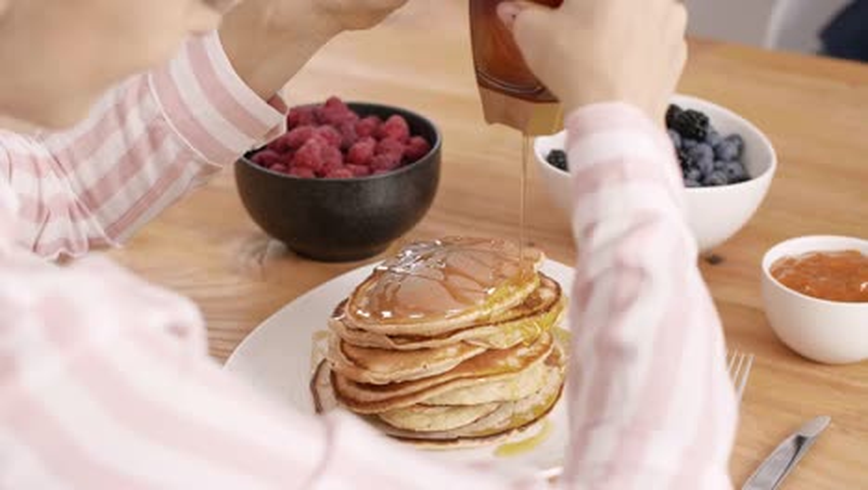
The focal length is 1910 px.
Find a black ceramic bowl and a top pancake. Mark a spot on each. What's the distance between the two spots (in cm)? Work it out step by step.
Black ceramic bowl: pixel (344, 201), depth ≈ 108.3 cm
Top pancake: pixel (475, 335), depth ≈ 98.2 cm
Difference across the image ≈ 10.1 cm
Depth difference = 108.3 - 98.2 = 10.1 cm
Total distance = √(difference across the image² + depth difference²) = √(10.1² + 10.1²) = 14.3 cm
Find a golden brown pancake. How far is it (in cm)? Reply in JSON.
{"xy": [447, 344], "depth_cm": 97.6}
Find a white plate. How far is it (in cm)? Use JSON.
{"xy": [295, 349], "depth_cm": 102.0}
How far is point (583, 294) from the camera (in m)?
0.77
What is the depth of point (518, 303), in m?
1.00
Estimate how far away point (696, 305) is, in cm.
77.1
